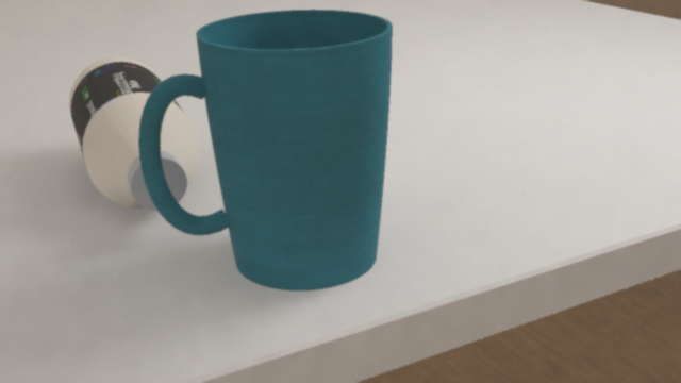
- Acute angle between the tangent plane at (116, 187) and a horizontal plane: 66 degrees
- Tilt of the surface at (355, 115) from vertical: 3 degrees
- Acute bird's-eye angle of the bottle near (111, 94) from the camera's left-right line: 69 degrees
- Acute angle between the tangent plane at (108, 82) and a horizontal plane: 18 degrees
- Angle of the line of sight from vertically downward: 67 degrees
